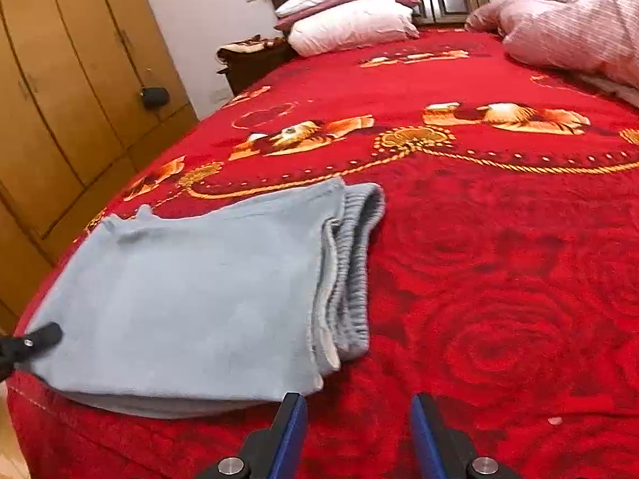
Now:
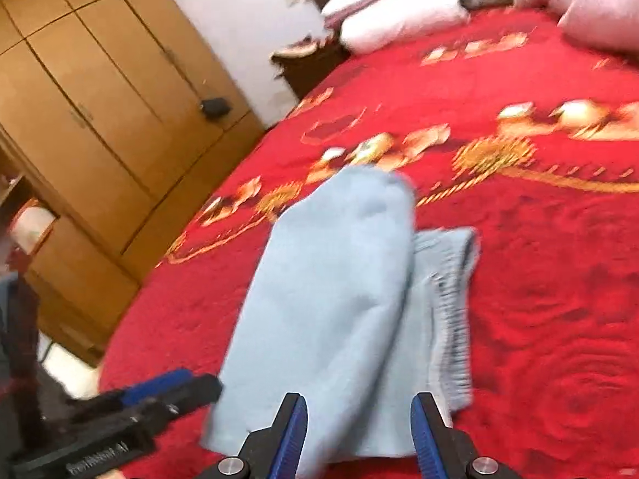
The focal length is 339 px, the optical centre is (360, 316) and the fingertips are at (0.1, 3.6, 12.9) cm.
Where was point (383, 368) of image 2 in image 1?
[283, 316]
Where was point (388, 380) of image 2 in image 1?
[287, 325]
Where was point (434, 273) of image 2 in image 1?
[329, 217]
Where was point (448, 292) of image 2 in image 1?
[344, 235]
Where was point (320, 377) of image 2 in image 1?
[223, 329]
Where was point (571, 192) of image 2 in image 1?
[489, 169]
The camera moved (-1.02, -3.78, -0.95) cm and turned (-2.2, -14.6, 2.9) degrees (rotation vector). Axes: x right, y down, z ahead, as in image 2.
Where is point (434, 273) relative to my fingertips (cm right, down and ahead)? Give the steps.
Match in image 1: (329, 217)
Lens distortion: small
Corrected for the turn = (329, 217) rotated by (2.2, 14.6, -2.9) degrees = (411, 201)
Shift in y = 201 - 273 = -72 px
Pixels from centre = 201 - 316 = -115 px
Depth = (focal length × move down - pixels from centre × move ahead) / shift = (339 × (-3.78) - (-115) × (-0.95)) / (-72) = (-1281.42 - 109.25) / (-72) = -1390.67 / (-72) = 19.3 cm
Right of the camera = (x - centre x) × depth / focal length = (434 - 360) × 19.3 / 339 = 4.2 cm
Down from the camera = (y - centre y) × depth / focal length = (273 - 316) × 19.3 / 339 = -2.4 cm
Offset = (right, down, depth) - fingertips = (4.2, -2.4, 19.3) - (0.1, 3.6, 12.9) = (4.1, -6.0, 6.4) cm
Would closing now pinch that exact spot? no
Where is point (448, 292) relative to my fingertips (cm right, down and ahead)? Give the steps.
Match in image 1: (344, 235)
Lens distortion: small
Corrected for the turn = (344, 235) rotated by (2.2, 14.6, -2.9) degrees = (427, 218)
Shift in y = 218 - 292 = -74 px
Pixels from centre = 218 - 316 = -98 px
Depth = (focal length × move down - pixels from centre × move ahead) / shift = (339 × (-3.78) - (-98) × (-0.95)) / (-74) = (-1281.42 - 93.1) / (-74) = -1374.52 / (-74) = 18.6 cm
Right of the camera = (x - centre x) × depth / focal length = (448 - 360) × 18.6 / 339 = 4.8 cm
Down from the camera = (y - centre y) × depth / focal length = (292 - 316) × 18.6 / 339 = -1.3 cm
Offset = (right, down, depth) - fingertips = (4.8, -1.3, 18.6) - (0.1, 3.6, 12.9) = (4.7, -4.9, 5.7) cm
Would closing now pinch that exact spot? no
